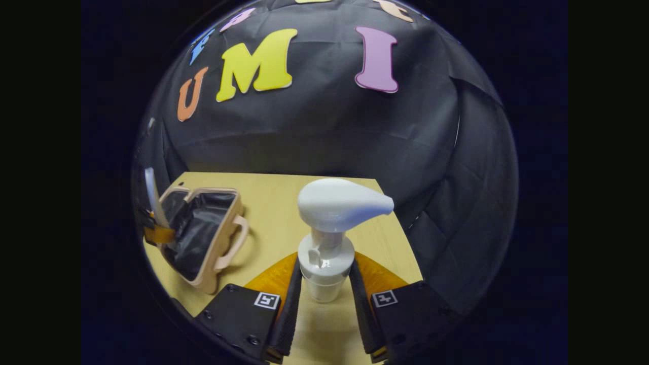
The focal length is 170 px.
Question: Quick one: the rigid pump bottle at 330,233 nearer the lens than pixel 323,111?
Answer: Yep.

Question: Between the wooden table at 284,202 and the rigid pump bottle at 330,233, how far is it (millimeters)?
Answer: Approx. 418 mm.

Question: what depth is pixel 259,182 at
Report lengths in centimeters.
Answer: Approx. 57.5 cm.

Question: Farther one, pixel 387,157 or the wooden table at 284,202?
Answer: Pixel 387,157.

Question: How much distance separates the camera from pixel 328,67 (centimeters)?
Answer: Approx. 37.8 cm.

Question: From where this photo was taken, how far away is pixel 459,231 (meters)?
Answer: Approx. 0.531 m.

